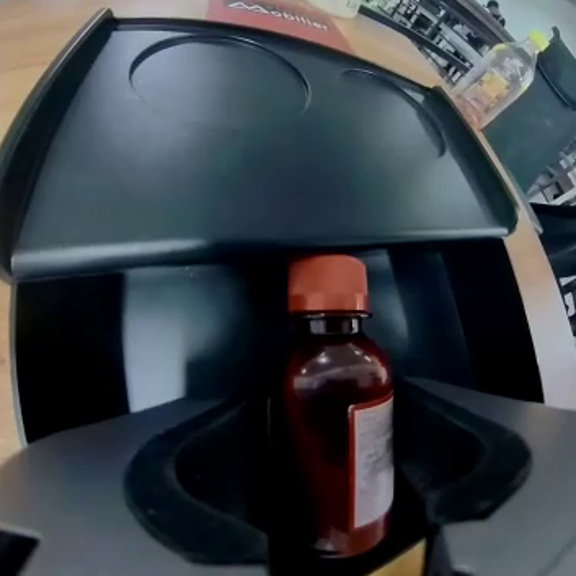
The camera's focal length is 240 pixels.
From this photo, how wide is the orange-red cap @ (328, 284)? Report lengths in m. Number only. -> 0.019
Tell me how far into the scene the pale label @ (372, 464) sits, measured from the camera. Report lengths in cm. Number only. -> 6.6
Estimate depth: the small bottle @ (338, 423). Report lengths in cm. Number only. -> 6.7
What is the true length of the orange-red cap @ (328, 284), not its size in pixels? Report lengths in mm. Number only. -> 27
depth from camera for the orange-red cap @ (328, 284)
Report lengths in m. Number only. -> 0.078
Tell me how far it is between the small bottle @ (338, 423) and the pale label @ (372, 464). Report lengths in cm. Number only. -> 2.1
